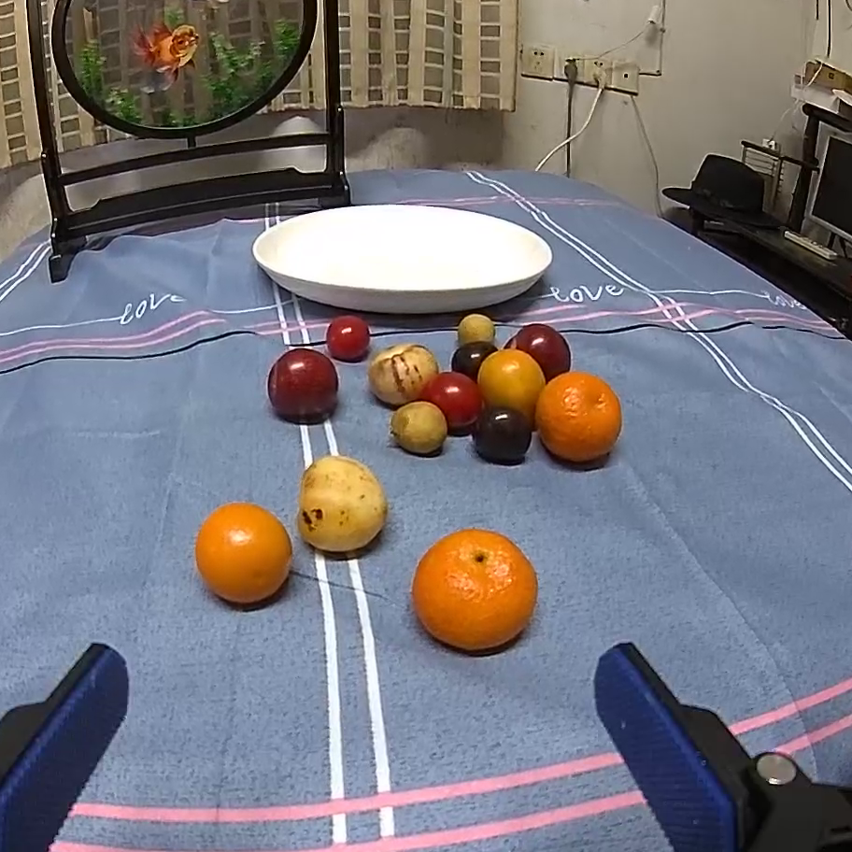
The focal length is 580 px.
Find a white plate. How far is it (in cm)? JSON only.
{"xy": [402, 260], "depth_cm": 49.5}
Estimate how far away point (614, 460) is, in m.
0.280
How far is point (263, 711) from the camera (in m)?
0.176
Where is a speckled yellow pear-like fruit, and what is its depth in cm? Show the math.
Position in the image: (341, 504)
Endpoints: (339, 554), (347, 457)
Apparent size = √((347 − 339)² + (554 − 457)²) = 97 px
Real size ≈ 3.9 cm
Distance = focal length × real size ÷ apparent size = 580 × 3.9 ÷ 97 = 23.3 cm
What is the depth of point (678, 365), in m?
0.352
